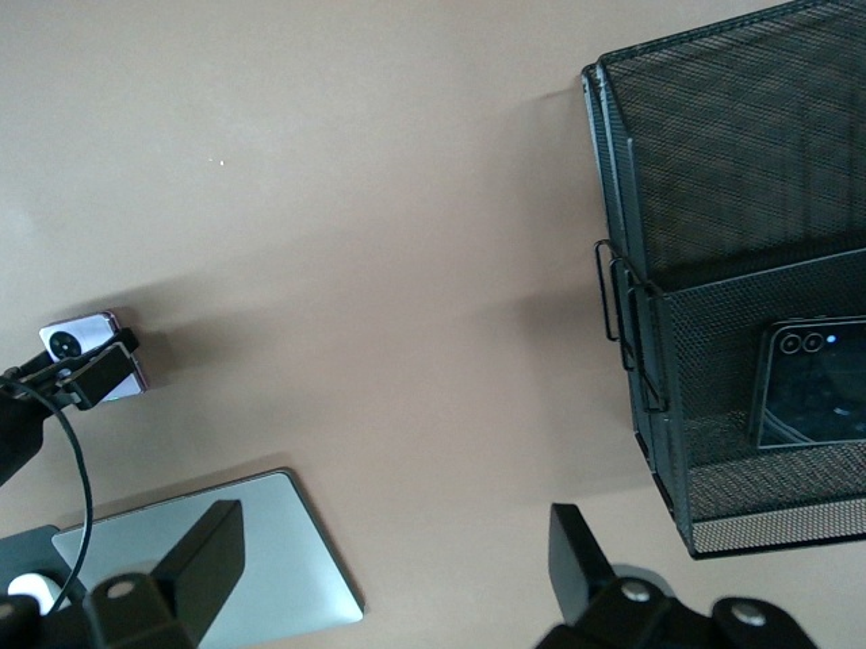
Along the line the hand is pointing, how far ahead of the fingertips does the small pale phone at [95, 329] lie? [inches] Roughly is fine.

Roughly 13 inches.

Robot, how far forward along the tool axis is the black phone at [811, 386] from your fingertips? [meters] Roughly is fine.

0.16 meters from the fingertips.

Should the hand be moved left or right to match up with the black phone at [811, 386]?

Looks like right.

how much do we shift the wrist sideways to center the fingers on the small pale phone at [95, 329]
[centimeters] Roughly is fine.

Should be 30 centimeters to the left.

